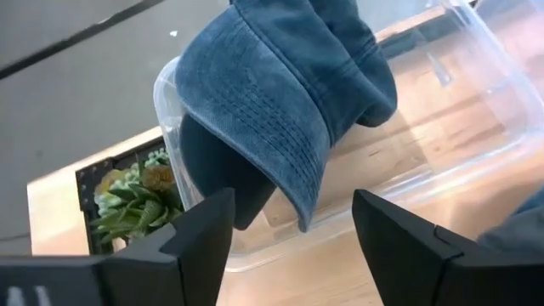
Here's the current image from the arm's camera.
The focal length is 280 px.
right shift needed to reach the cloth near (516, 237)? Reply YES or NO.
YES

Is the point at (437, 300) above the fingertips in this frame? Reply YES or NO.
NO

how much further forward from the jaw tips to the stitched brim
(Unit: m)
0.067 m

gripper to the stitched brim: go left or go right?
left

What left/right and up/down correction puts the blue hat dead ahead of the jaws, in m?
0.004 m to the left, 0.042 m up

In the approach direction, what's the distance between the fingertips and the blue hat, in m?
0.079 m

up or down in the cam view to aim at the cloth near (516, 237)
down

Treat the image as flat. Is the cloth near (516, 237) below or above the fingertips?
below

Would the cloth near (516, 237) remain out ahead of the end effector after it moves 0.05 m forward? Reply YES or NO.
YES

